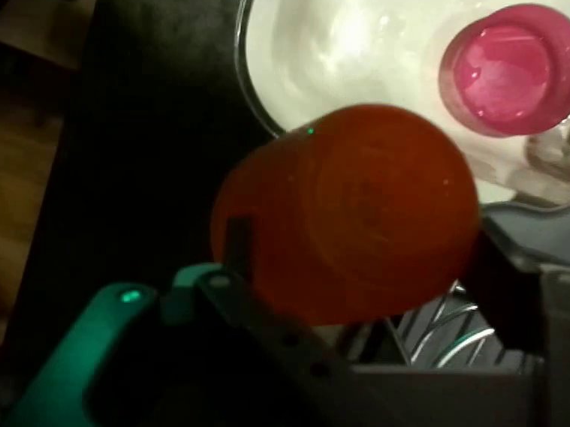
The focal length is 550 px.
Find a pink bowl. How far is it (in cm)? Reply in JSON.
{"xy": [515, 63], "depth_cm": 54.3}
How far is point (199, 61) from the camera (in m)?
0.35
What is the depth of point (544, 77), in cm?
54.4
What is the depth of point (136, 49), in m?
0.35
